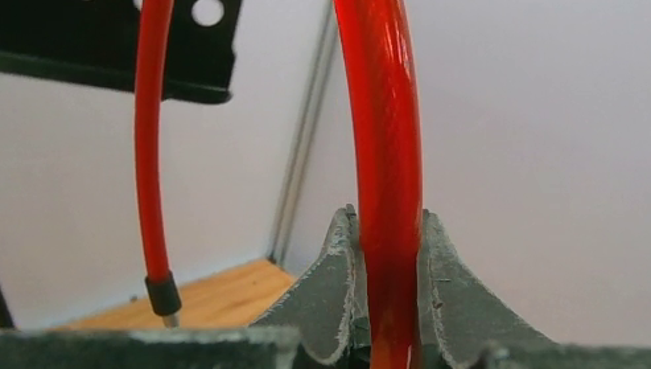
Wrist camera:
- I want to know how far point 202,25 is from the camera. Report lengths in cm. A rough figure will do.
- 46 cm
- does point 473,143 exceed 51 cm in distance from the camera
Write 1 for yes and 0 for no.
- 1
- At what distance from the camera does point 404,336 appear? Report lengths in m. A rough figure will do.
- 0.12 m
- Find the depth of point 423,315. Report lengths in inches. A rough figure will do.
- 3 in
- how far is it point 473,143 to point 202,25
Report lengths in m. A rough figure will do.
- 0.55 m
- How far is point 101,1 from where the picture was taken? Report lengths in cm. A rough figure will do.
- 43 cm
